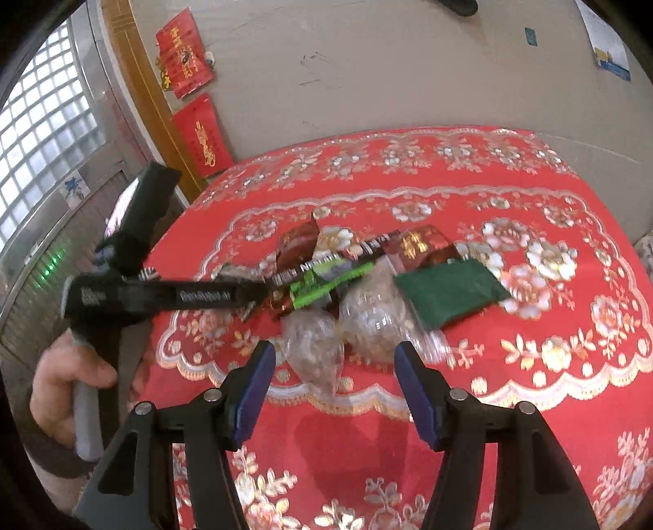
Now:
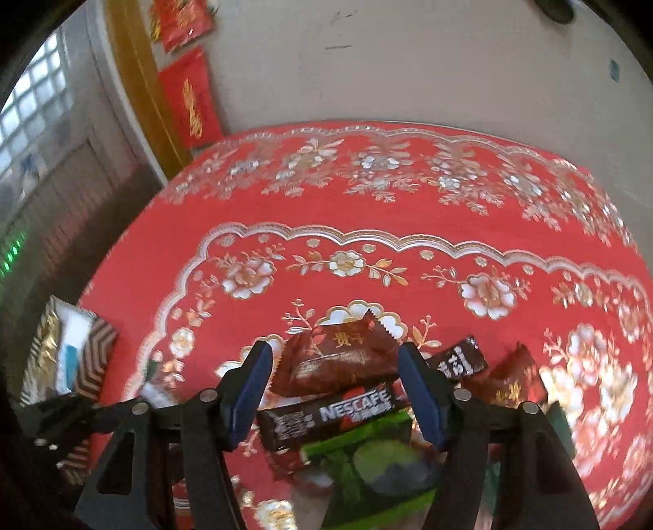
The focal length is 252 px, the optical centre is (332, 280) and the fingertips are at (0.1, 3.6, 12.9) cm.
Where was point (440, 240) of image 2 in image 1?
[380, 191]
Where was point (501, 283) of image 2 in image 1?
[421, 204]
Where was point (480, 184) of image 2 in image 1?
[416, 158]
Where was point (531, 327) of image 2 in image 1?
[445, 222]
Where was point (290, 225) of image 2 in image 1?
[287, 202]
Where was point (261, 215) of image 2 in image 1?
[268, 201]
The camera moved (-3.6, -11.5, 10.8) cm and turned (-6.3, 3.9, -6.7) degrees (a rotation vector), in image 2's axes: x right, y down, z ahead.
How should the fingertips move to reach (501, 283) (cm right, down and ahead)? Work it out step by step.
Same point in image 1: (421, 204)
Lens distortion: too large to triangulate
Depth by eye: about 17.2 cm
Right of the camera: about 13.7 cm
Down from the camera: about 0.2 cm
Offset = (right, down, depth) - fingertips = (13.7, 0.2, 17.2) - (0.1, 3.6, 12.9) = (13.6, -3.4, 4.3) cm
Between the fingers? no
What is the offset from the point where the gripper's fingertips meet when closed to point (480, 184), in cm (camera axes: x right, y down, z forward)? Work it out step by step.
Same point in image 1: (416, 158)
Lens distortion: too large to triangulate
Depth by eye: about 24.9 cm
Right of the camera: about 17.7 cm
Down from the camera: about -11.6 cm
Offset = (right, down, depth) - fingertips = (17.7, -11.6, 24.9) - (0.1, 3.6, 12.9) = (17.6, -15.2, 12.0) cm
Between the fingers? no
